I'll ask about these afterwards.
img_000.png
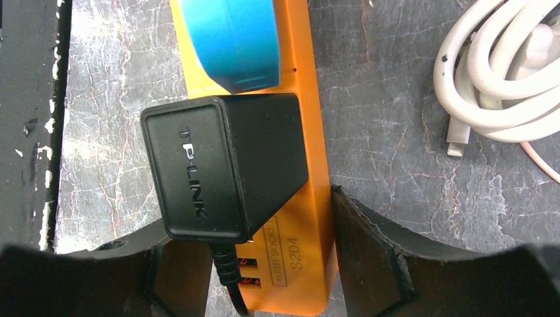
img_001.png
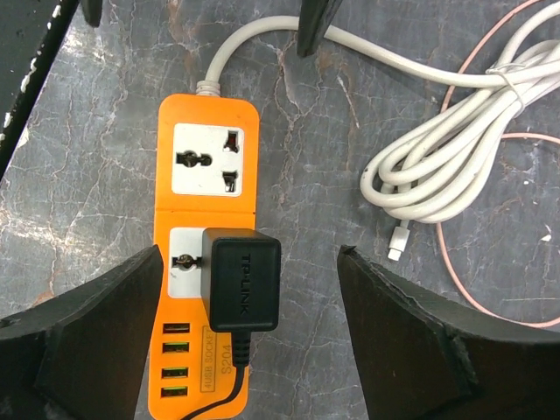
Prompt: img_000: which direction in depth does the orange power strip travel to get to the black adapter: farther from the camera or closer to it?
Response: Closer

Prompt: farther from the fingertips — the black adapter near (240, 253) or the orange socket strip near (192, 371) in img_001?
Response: The orange socket strip

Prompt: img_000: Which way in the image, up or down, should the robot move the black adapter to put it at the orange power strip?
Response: Down

